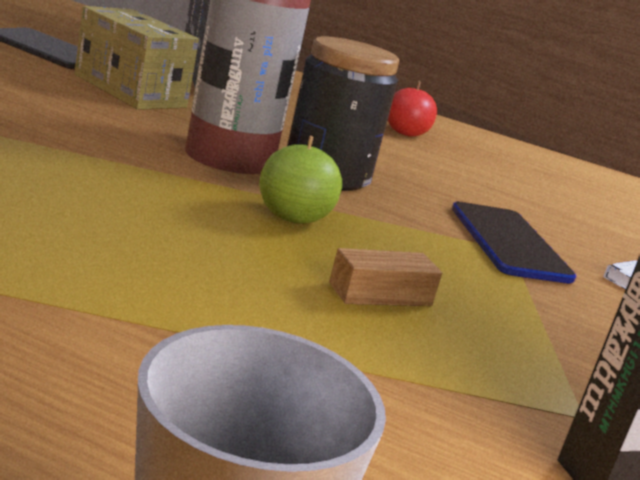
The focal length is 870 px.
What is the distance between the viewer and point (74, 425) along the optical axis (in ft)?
1.36

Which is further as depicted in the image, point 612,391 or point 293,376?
point 612,391

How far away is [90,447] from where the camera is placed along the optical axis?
0.40 m

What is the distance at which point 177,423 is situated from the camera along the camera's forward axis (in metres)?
0.31

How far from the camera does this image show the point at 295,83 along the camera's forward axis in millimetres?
1194

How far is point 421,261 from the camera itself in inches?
24.63

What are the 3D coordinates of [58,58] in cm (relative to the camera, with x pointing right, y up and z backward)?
(-30.3, 21.0, -100.2)

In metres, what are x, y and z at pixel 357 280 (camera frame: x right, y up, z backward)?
(0.026, -0.028, -0.594)

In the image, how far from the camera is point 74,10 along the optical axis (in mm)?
1312

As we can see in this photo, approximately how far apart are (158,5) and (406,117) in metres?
3.74

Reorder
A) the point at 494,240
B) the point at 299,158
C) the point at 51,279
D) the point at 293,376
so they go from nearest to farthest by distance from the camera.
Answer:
the point at 293,376, the point at 51,279, the point at 299,158, the point at 494,240

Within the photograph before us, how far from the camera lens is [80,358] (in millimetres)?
469

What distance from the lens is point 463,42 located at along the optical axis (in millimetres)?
4588

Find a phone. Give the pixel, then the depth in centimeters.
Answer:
(41, 45), 103.8 centimeters

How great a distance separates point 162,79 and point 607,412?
62.6 cm

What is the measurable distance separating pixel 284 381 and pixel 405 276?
29.9 cm

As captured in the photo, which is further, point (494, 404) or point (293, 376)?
point (494, 404)

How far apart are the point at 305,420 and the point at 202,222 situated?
376mm

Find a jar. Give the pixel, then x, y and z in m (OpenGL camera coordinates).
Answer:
(345, 105), at (0.023, 0.121, -0.781)
